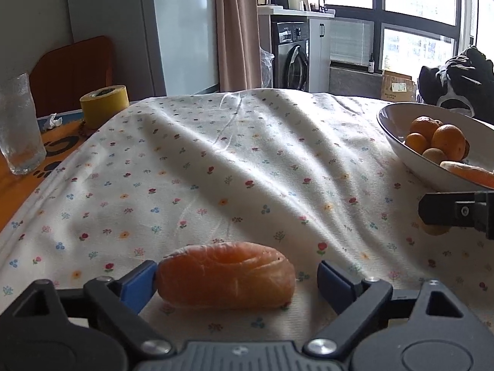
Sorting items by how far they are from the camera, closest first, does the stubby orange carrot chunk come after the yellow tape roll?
no
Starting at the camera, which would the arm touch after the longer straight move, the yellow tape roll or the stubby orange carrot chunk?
the yellow tape roll
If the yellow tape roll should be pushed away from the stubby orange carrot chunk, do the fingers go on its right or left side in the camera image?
right
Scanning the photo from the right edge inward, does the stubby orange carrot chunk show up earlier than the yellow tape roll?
yes
